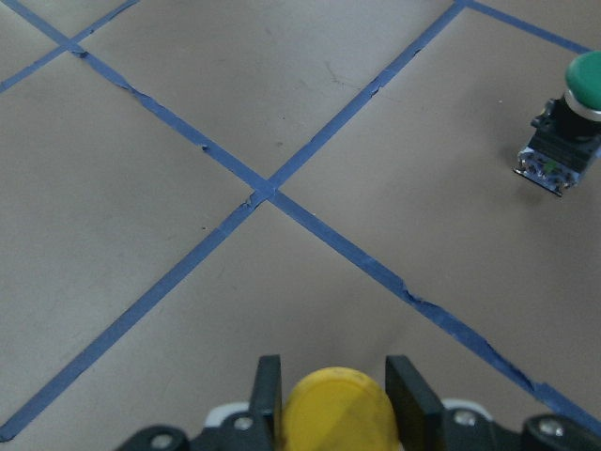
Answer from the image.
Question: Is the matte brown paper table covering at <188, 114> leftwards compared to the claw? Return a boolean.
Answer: True

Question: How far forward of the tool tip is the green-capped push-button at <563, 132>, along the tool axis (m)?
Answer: About 0.088 meters

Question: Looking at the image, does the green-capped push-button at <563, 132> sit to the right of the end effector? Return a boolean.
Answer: True

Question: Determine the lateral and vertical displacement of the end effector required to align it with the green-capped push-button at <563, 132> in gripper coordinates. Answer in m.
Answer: Right 0.130 meters; up 0.099 meters

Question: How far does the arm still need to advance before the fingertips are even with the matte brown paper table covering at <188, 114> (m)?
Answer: About 0.178 meters

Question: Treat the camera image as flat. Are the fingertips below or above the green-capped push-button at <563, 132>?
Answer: Below

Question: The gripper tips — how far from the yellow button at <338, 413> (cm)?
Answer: About 2.1 centimeters

